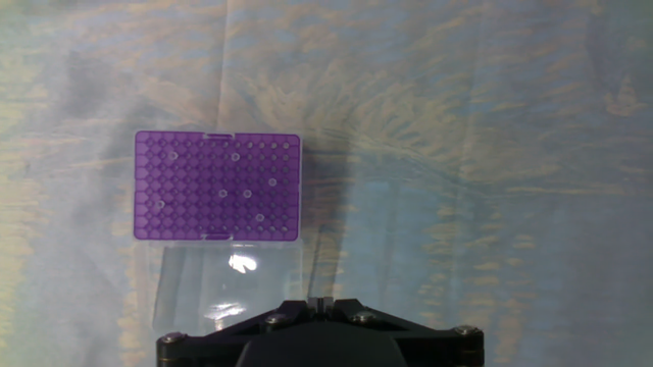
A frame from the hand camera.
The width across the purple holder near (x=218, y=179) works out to 7.8 cm.
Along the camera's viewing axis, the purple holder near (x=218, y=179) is 33.8 cm out.
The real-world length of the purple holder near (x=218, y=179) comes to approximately 11.9 cm.
